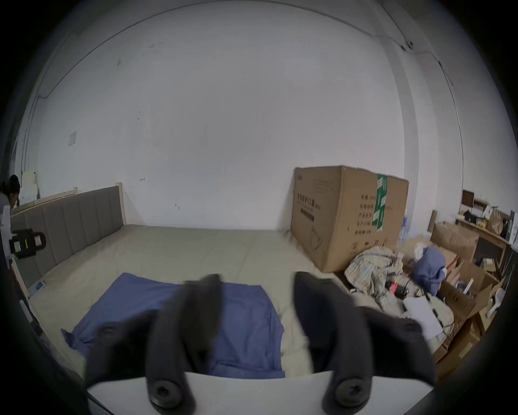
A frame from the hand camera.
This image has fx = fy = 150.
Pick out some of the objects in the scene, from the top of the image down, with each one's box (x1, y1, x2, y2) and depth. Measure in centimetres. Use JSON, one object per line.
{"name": "large cardboard box", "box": [291, 166, 408, 272], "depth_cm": 59.2}
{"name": "plaid cloth", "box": [344, 246, 424, 317], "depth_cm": 50.3}

